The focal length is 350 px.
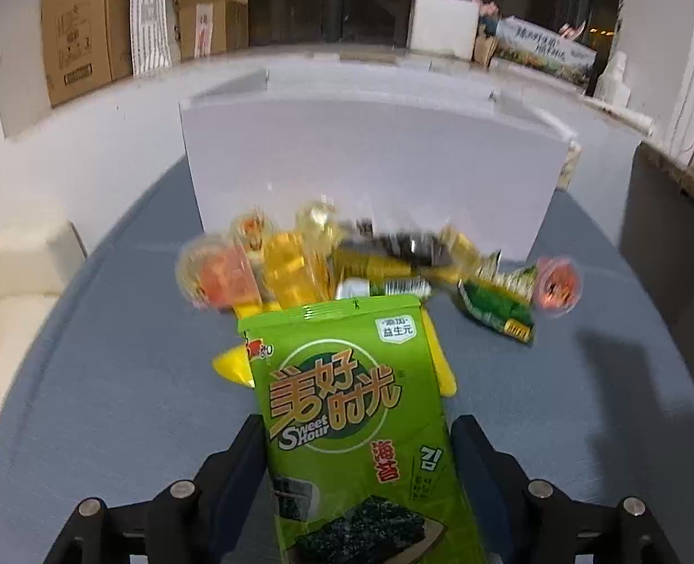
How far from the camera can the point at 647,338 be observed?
216mm

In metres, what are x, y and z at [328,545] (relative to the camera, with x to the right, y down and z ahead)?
(-0.007, 0.082, 0.085)

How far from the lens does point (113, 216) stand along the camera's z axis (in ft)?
2.013

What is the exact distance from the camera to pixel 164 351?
0.192 metres

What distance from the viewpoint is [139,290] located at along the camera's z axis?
9.19 inches

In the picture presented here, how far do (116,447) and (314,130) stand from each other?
231mm

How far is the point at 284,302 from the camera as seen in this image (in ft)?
0.683

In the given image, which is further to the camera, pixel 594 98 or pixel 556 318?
pixel 594 98

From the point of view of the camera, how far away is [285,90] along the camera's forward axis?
14.95 inches

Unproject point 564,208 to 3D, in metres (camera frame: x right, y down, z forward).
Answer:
(0.279, -0.105, 0.378)

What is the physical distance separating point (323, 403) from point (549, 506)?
0.265 feet

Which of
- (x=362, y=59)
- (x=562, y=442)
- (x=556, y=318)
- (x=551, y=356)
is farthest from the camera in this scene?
(x=362, y=59)

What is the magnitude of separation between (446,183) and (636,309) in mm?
223

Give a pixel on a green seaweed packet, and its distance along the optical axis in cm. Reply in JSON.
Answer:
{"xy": [352, 447], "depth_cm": 10.7}

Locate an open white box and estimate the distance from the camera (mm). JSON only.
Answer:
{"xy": [369, 168], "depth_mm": 235}

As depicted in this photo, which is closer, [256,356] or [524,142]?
[256,356]

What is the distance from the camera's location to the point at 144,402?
0.542ft

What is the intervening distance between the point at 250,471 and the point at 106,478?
11.8cm

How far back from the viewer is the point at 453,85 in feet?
1.159
